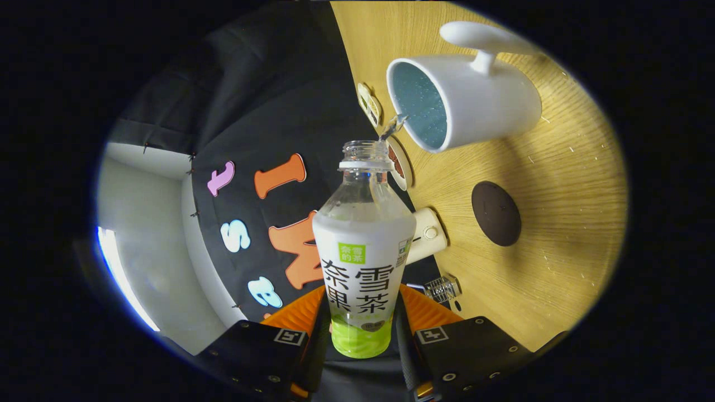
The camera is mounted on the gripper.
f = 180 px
1. camera to the spot at (439, 175) distance pls
Give it in millimeters. Roughly is fine. Spell it out.
Three hundred thirty-six millimetres.
2. Along the viewing direction, how far away is the spot at (270, 148) (millimeters)? Roughly is fine. Spell it out.
Seven hundred ninety-three millimetres.
3. How far apart, point to point, are the spot at (270, 148) and the spot at (439, 175) (millimeters)? Roughly is fine. Spell it out.
Eight hundred nine millimetres.
4. Less than 130 millimetres from the camera: is that where the spot at (513, 258) is?
No.
